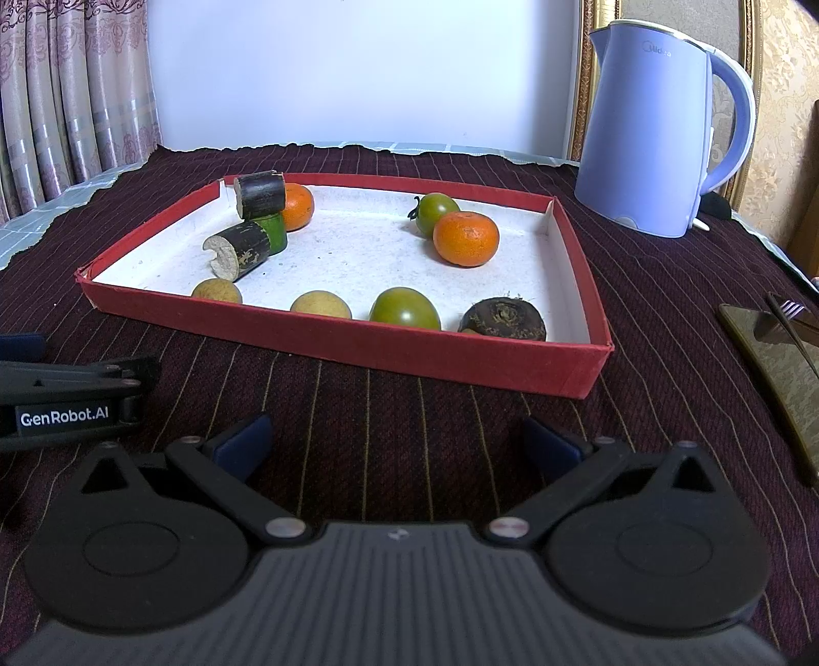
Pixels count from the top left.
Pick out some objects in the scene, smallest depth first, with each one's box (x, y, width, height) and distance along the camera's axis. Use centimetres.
red cardboard box lid: [76, 173, 538, 226], 15.4 cm
green tomato: [370, 287, 71, 43], 17.0 cm
black cut vegetable piece: [459, 297, 88, 44], 17.6 cm
black cut vegetable piece: [202, 221, 69, 61], 22.8 cm
black cut vegetable piece: [234, 171, 52, 49], 24.8 cm
green tomato: [409, 193, 51, 45], 27.0 cm
light blue electric kettle: [575, 19, 181, 219], 30.5 cm

